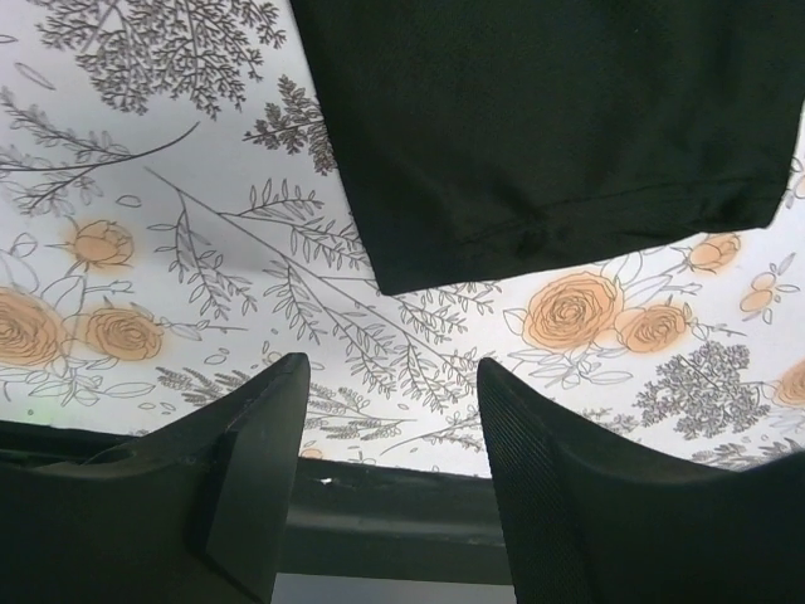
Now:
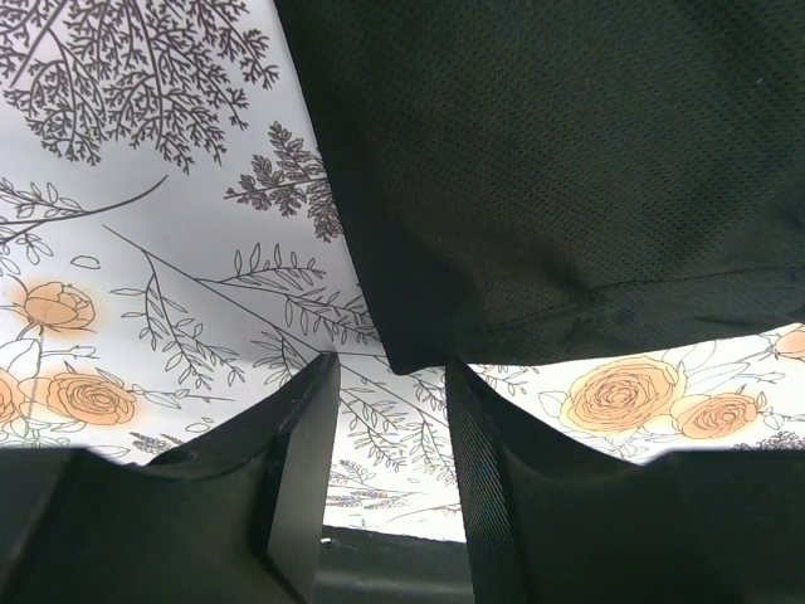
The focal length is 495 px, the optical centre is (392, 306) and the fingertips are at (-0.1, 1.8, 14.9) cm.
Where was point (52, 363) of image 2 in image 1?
[93, 299]
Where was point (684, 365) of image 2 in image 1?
[619, 279]
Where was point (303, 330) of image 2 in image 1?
[306, 257]
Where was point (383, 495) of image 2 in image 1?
[377, 423]
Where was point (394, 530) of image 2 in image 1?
[388, 462]
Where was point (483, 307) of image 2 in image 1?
[450, 224]
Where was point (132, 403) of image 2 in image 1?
[160, 336]
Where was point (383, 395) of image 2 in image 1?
[373, 319]
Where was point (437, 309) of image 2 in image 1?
[414, 232]
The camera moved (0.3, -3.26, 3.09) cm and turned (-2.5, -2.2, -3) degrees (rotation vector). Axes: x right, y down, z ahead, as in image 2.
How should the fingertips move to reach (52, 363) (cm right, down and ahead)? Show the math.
Same point in image 1: (93, 299)
Lens distortion: small
With the camera's turn undone = (93, 299) rotated by (2.5, 2.2, 3) degrees = (119, 263)
Shift in y = 263 − 363 = -100 px
Pixels from centre = 263 − 306 = -43 px
Depth = (focal length × move down − pixels from centre × move ahead) ÷ shift = (495 × (-3.26) − (-43) × 3.09) ÷ (-100) = (-1613.7 − (-132.87)) ÷ (-100) = -1480.83 ÷ (-100) = 14.8 cm
Right of the camera = (x − centre x) × depth ÷ focal length = (52 − 392) × 14.8 ÷ 495 = -10.2 cm
Down from the camera = (y − centre y) × depth ÷ focal length = (363 − 306) × 14.8 ÷ 495 = 1.7 cm
Offset = (right, down, depth) − fingertips = (-10.2, 1.7, 14.8) − (-0.1, 1.8, 14.9) = (-10.1, -0.1, -0.1) cm
Between the fingers? no
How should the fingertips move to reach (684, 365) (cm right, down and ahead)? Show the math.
Same point in image 1: (619, 279)
Lens distortion: small
With the camera's turn undone = (619, 279) rotated by (2.5, 2.2, 3) degrees = (645, 269)
Shift in y = 269 − 365 = -96 px
Pixels from centre = 269 − 306 = -37 px
Depth = (focal length × move down − pixels from centre × move ahead) ÷ shift = (495 × (-3.26) − (-37) × 3.09) ÷ (-96) = (-1613.7 − (-114.33)) ÷ (-96) = -1499.37 ÷ (-96) = 15.6 cm
Right of the camera = (x − centre x) × depth ÷ focal length = (684 − 392) × 15.6 ÷ 495 = 9.2 cm
Down from the camera = (y − centre y) × depth ÷ focal length = (365 − 306) × 15.6 ÷ 495 = 1.9 cm
Offset = (right, down, depth) − fingertips = (9.2, 1.9, 15.6) − (-0.1, 1.8, 14.9) = (9.3, 0.1, 0.7) cm
Between the fingers? no
